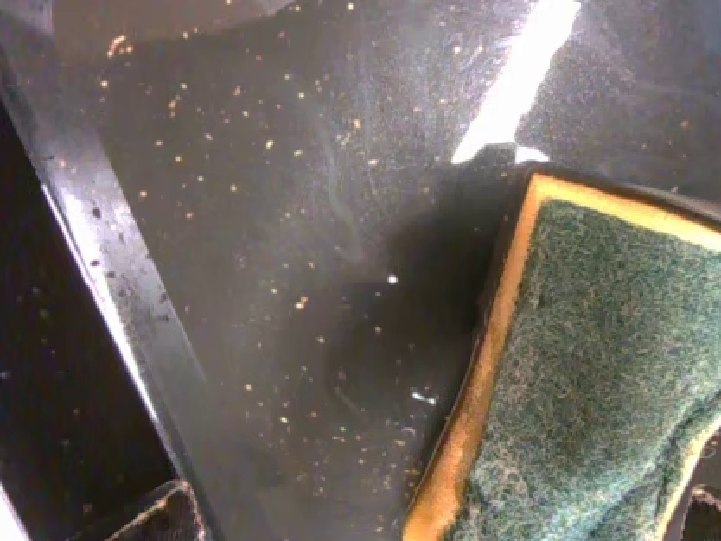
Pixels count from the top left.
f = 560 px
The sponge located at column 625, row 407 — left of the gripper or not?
No.
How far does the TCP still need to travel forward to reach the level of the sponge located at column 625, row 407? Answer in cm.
Around 1.7 cm to go.
